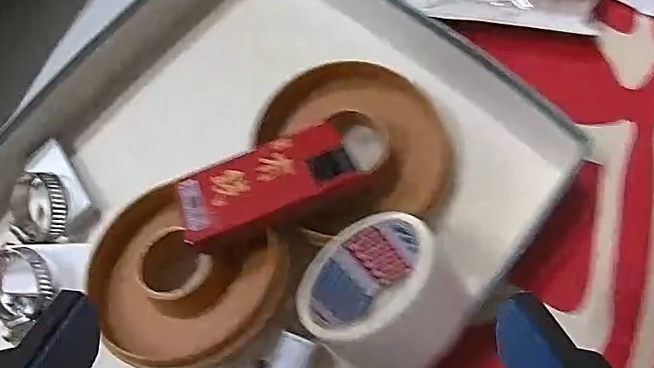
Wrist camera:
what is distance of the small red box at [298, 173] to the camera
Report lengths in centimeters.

19.2cm

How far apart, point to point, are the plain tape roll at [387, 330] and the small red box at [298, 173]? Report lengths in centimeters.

6.9cm

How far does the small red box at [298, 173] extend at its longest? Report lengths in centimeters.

6.6cm

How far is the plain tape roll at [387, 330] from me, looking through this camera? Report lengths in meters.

0.148m

